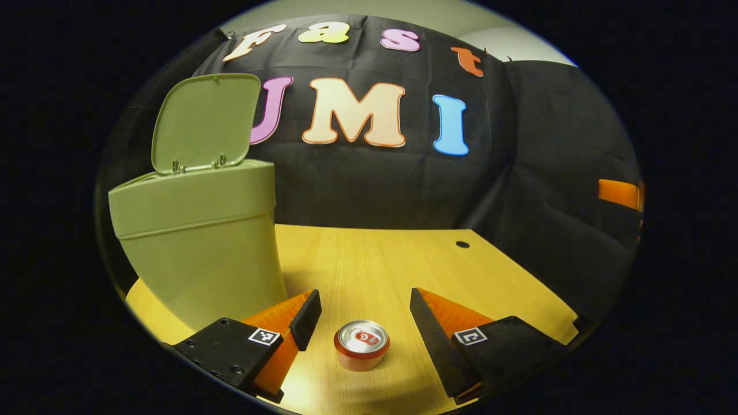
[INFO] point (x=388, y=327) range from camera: 26.2 cm
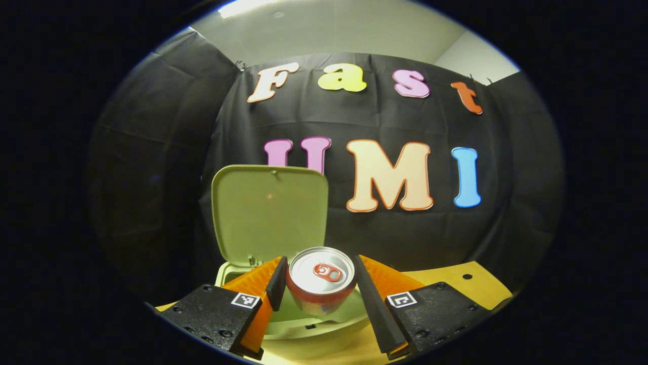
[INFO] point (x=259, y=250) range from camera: 23.9 cm
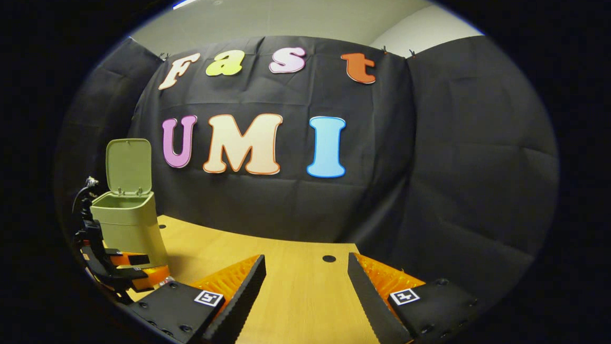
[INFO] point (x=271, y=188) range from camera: 80.5 cm
